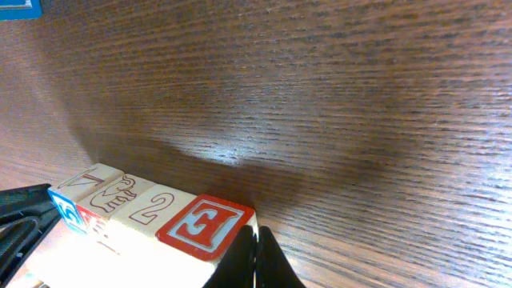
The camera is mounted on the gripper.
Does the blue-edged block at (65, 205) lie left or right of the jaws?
left
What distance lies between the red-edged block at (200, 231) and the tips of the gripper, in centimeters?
2 centimeters
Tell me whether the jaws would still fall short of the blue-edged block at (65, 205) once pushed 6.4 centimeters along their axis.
no
